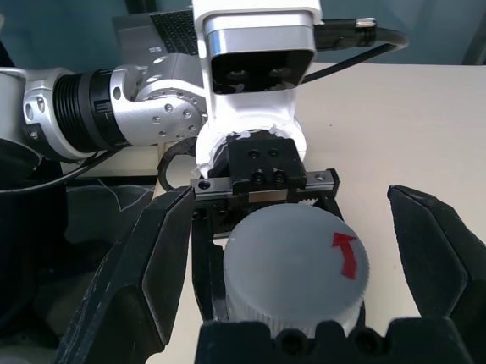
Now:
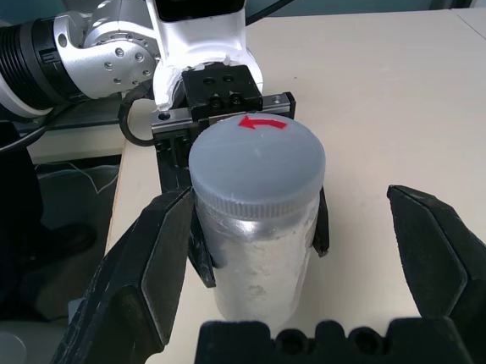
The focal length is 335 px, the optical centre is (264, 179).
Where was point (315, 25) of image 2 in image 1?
[352, 72]
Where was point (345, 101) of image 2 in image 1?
[378, 152]
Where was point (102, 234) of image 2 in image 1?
hidden
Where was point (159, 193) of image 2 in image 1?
hidden
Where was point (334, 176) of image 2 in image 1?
[364, 232]
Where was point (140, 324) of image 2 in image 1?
on the gripper
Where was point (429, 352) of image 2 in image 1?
on the gripper
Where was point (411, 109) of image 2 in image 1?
[447, 167]
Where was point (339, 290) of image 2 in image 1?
hidden
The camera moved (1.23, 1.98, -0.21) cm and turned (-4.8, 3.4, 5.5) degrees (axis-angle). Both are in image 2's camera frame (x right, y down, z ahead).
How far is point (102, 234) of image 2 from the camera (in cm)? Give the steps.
Same point in image 1: hidden, so can't triangulate
Depth ≈ 103.6 cm
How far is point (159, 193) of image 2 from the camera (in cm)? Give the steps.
Same point in image 1: hidden, so can't triangulate
Depth ≈ 34.8 cm
